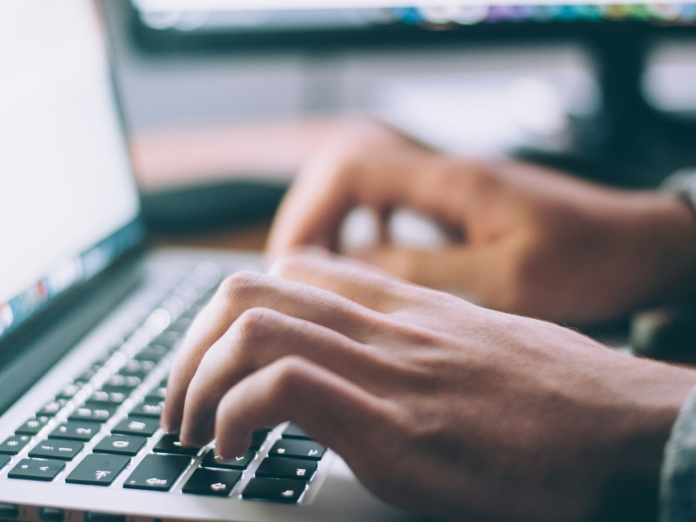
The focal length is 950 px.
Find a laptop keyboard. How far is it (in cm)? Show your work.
Position in the image: (129, 423)
Opposite edges: (10, 434), (323, 447)
Size in the image = sqrt((323 - 10)**2 + (447 - 434)**2) = 313 px
True size ~ 9.8 cm
Distance = focal length * true size / size in the image = 950 * 9.8 / 313 = 29.7 cm
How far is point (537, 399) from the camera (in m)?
0.268
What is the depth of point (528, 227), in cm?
40.0
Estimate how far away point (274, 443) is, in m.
0.294
